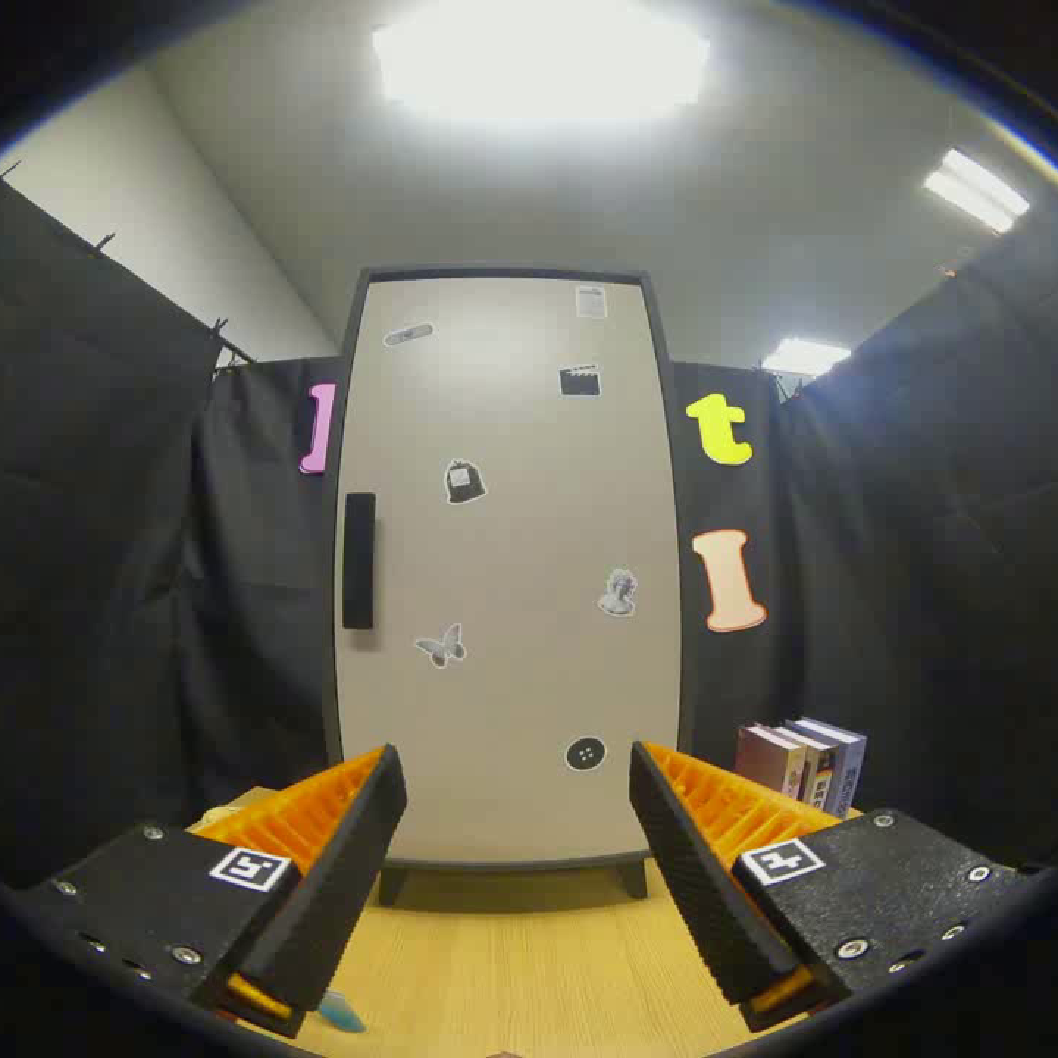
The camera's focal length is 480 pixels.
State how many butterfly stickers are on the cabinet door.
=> There is one butterfly sticker on the door.
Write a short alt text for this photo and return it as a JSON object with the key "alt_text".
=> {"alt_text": "A gripper with orange and black fingers facing a closed cabinet decorated with stickers, with black curtains and colourful letters behind it."}
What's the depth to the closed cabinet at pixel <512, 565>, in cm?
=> 44.3
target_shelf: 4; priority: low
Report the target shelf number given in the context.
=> The target shelf is 4.
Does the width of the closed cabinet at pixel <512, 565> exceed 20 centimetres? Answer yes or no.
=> Yes
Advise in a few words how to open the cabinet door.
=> Grip the black handle and pull gently.
